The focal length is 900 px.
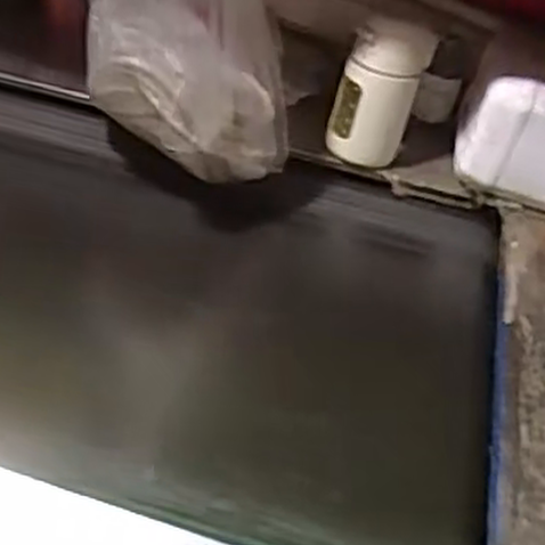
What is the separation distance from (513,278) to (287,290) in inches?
8.75

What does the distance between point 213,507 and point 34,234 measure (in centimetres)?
35.5

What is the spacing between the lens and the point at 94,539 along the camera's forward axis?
56.0cm

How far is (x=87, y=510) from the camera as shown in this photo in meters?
0.571

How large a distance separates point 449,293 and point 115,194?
34.1 cm

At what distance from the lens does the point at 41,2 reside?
107.3 cm

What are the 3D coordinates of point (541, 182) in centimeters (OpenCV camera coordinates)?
(26.9, -9.1, 92.3)

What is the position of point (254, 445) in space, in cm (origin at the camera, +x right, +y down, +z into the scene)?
(-1.5, 13.3, 69.9)

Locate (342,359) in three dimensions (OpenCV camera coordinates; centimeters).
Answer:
(5.8, 7.3, 76.6)

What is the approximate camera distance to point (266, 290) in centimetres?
81.2

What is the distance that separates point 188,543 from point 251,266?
1.063 ft

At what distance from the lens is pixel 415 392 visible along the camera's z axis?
0.734 meters

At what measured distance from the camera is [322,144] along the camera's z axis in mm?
970

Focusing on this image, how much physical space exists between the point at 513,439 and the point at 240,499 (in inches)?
8.88

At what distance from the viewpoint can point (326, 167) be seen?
3.176 feet

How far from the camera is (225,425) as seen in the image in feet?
2.390

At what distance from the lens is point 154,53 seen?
756mm
